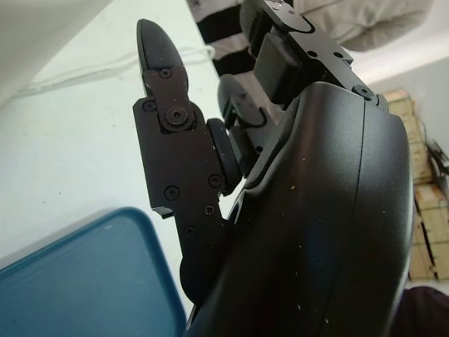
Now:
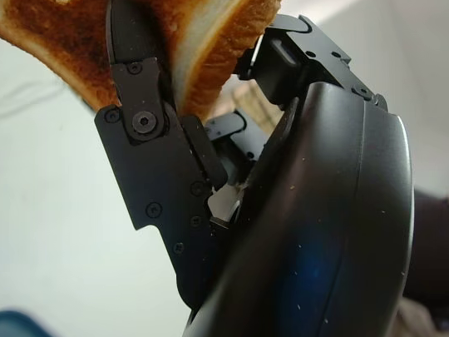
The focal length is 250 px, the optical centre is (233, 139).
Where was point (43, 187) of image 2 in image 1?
hidden
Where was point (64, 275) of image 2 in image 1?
hidden
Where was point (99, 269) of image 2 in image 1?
hidden
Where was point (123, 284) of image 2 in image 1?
hidden
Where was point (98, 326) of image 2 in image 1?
hidden
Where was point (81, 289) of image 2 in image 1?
hidden
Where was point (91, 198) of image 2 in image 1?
hidden
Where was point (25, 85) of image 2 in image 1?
[184, 49]
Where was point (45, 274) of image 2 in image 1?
hidden
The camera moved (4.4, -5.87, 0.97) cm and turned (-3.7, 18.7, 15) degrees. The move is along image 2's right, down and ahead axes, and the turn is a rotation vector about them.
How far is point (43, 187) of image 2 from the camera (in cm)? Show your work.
Match in image 1: hidden, so can't triangulate
Depth by eye ≈ 29.8 cm
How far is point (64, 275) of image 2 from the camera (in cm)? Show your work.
Match in image 1: hidden, so can't triangulate
Depth by eye ≈ 26.6 cm
